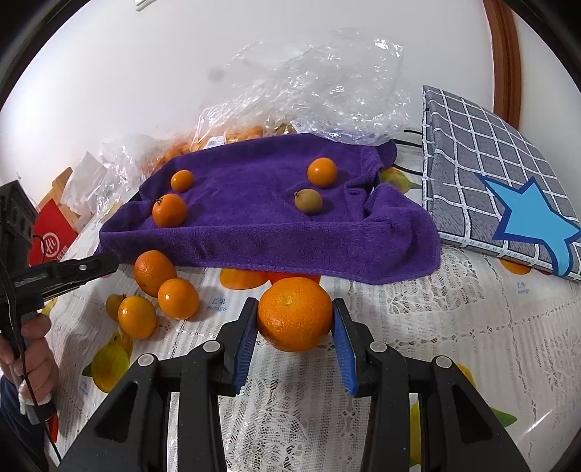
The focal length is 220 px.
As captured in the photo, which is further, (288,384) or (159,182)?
(159,182)

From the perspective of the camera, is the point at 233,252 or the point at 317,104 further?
the point at 317,104

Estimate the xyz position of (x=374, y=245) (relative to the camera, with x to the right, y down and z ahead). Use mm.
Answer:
(51, -1, 136)

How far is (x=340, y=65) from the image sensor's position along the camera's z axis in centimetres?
22.4

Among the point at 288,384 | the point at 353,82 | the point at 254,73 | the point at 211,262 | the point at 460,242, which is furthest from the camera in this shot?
the point at 254,73

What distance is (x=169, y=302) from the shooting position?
0.443ft

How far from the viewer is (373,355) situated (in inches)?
2.86

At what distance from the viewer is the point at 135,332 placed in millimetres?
129

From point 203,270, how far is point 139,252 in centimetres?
8.4

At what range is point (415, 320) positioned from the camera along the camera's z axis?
122 millimetres

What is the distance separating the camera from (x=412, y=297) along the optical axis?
0.134 m

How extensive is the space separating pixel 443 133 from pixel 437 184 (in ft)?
0.311

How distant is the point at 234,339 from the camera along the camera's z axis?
84 millimetres

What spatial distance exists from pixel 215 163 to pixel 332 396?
0.347m

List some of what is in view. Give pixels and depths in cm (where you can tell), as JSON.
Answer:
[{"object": "small brownish-green fruit", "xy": [308, 200], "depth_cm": 19.2}, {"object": "blue star", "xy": [499, 193]}, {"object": "tablecloth", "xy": [454, 320], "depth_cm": 11.3}, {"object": "purple towel", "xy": [269, 214], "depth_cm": 21.5}, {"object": "large orange", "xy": [295, 314], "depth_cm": 9.9}, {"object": "red box", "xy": [51, 236]}]

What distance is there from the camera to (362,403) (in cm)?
9.5

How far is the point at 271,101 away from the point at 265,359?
0.415m

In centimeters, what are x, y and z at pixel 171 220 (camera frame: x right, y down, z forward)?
(-13.5, -2.9, 21.8)
